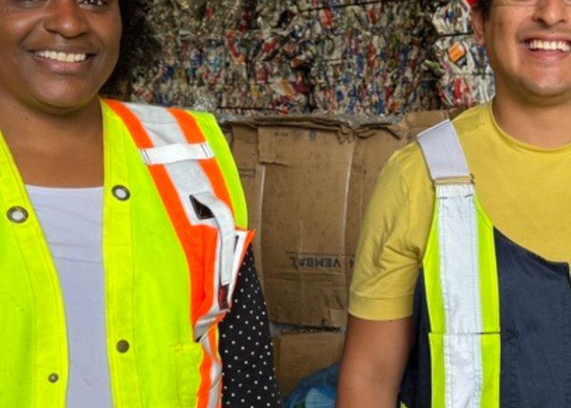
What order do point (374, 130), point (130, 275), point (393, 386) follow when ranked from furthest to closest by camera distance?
point (374, 130) → point (393, 386) → point (130, 275)

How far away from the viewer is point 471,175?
1512 mm

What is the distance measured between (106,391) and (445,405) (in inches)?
21.2

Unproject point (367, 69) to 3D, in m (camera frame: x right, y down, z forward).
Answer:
(0.47, -0.78, 5.20)

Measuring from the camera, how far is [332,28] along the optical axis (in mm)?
5286

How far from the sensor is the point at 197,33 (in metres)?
7.21

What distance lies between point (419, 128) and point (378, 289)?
1.72 m

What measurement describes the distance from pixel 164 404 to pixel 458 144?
63 cm

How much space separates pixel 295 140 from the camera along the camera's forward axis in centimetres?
324

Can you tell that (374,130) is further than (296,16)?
No

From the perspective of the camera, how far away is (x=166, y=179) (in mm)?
1441

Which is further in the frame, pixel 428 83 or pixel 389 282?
pixel 428 83

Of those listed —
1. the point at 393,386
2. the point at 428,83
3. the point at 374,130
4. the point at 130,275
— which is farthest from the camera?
the point at 428,83

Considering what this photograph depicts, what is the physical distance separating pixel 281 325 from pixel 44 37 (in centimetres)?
207

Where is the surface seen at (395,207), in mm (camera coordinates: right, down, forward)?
(188, 5, 1543)

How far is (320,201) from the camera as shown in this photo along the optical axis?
3.18 metres

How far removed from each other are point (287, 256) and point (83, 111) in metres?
1.85

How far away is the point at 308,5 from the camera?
210 inches

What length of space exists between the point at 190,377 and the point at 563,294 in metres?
0.59

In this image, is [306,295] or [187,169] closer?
[187,169]

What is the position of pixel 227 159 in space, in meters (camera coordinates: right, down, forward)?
(-0.09, -0.08, 1.53)

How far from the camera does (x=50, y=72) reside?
136cm

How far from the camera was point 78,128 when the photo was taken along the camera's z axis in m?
1.44
